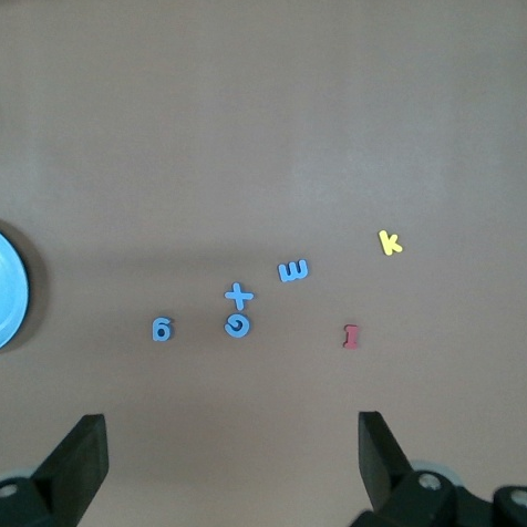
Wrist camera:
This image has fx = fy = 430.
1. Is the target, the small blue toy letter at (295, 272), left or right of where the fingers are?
right
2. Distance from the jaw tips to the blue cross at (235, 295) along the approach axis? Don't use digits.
forty-one centimetres
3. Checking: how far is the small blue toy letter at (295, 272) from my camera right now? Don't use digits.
fifty-seven centimetres
